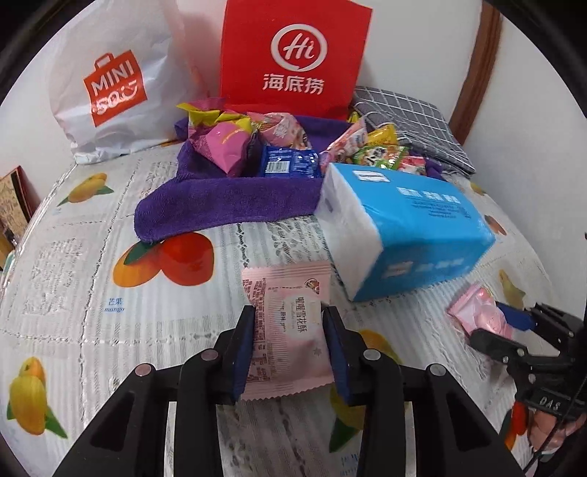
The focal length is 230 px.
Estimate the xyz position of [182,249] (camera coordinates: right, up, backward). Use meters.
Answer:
(-0.080, 0.004, -0.156)

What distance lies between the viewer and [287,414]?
0.095m

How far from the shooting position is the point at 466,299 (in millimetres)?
149

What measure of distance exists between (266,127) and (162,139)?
195mm

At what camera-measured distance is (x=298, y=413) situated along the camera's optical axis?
96 mm

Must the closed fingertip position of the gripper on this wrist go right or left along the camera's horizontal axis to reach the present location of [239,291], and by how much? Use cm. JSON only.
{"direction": "left", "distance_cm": 3.2}

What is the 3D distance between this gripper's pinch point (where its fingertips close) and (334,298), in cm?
3.6

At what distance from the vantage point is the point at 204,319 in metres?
0.125

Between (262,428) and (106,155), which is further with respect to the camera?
(106,155)

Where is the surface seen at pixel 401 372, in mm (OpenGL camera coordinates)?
(40, -42, -66)

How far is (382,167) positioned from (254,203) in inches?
5.60

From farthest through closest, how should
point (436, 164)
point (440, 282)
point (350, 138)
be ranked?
point (436, 164) > point (350, 138) > point (440, 282)

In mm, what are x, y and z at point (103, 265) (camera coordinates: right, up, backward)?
(-146, -9, -133)

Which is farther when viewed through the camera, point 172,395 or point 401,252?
point 401,252

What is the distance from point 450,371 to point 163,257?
22.8cm

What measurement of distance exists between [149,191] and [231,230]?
4.34 inches

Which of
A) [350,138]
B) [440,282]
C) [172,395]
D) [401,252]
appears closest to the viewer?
[172,395]

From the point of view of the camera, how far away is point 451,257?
0.141 meters

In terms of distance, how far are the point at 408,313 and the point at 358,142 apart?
0.193 m

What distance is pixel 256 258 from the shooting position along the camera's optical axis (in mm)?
162

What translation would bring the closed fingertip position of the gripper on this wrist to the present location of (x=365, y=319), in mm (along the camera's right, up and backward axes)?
(52, -9, -10)

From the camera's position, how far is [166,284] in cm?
13.6

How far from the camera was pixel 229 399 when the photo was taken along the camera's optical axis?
6.3 cm

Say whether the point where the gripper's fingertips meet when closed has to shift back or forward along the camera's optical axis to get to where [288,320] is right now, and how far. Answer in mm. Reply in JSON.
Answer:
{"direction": "back", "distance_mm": 23}

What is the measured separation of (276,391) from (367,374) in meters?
0.052

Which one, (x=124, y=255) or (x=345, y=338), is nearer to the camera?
(x=345, y=338)

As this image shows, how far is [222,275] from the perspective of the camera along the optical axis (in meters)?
0.148
